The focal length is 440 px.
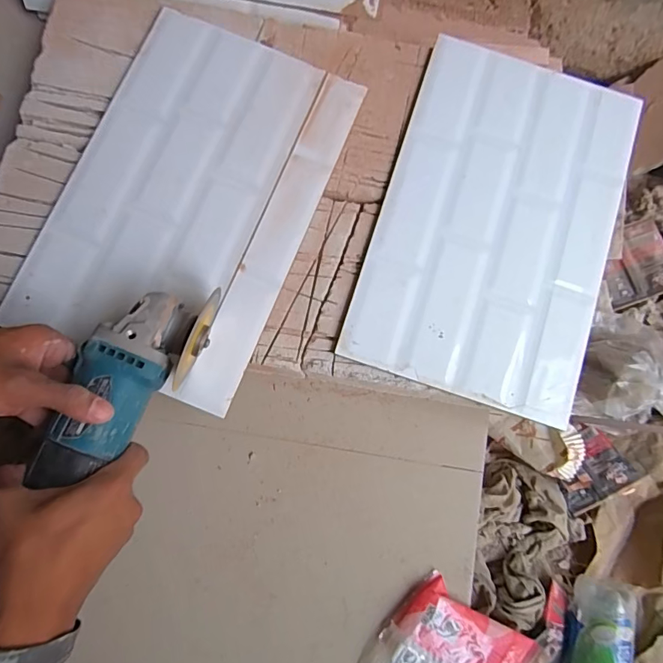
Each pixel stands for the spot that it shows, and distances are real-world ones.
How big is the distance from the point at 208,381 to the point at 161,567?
0.727 feet

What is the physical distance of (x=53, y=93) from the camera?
0.479m

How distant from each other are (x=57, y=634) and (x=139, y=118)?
469 mm

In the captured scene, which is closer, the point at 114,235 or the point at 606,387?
the point at 114,235

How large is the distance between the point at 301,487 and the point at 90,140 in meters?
0.440

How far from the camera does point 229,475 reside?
1.608 ft

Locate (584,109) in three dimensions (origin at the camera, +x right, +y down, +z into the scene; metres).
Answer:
(0.282, -0.246, 0.531)

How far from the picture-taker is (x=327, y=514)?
492 mm

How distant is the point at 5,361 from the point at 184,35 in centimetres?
40.0

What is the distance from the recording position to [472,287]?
18.85 inches

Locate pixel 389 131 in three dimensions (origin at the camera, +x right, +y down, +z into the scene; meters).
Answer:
(0.063, -0.219, 0.513)

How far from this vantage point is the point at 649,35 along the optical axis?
0.631 metres

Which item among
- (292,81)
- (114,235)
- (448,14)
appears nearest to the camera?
(114,235)

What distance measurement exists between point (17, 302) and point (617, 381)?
0.646 metres

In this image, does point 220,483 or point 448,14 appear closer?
point 220,483

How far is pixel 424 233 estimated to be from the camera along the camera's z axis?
48.8 cm

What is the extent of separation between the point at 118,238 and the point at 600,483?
2.059 feet

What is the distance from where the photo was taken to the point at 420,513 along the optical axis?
1.651ft

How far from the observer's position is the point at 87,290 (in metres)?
0.434

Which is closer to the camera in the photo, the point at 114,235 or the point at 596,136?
the point at 114,235

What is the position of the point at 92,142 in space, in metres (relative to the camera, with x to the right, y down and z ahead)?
(-0.253, -0.198, 0.471)

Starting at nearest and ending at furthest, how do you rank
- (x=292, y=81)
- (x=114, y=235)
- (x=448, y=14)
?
1. (x=114, y=235)
2. (x=292, y=81)
3. (x=448, y=14)

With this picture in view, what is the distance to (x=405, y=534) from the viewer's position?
0.496 metres
